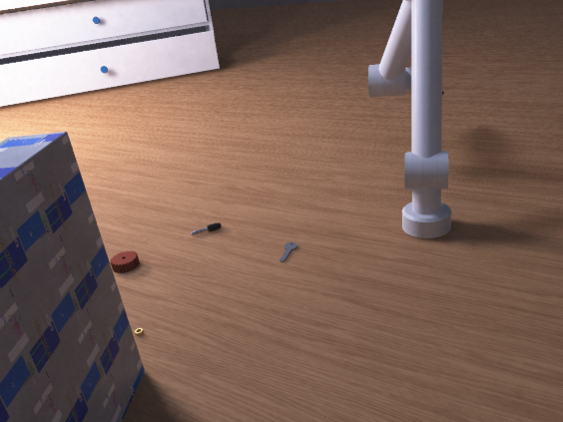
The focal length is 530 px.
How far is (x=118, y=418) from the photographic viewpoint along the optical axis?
1.762 feet

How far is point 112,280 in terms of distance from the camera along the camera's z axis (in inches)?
21.59

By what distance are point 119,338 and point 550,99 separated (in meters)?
1.193

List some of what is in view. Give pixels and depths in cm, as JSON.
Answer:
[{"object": "gear", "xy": [125, 261], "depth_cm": 81.6}]

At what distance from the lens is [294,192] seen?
1.006m

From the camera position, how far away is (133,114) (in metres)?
1.698

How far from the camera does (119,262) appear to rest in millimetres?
816

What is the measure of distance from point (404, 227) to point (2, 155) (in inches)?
22.22

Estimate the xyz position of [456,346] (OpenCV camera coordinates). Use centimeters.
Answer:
(19.4, 15.0, 58.3)

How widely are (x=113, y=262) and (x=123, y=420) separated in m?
0.318

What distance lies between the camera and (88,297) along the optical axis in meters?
0.497

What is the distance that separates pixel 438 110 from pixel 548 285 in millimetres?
279

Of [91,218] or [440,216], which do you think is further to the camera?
[440,216]

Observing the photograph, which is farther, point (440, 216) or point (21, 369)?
point (440, 216)

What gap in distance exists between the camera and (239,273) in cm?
77.3

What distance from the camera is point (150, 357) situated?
631mm

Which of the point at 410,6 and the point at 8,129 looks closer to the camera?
the point at 410,6

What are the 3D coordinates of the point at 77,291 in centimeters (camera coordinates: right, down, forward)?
(-18.5, 7.3, 47.8)
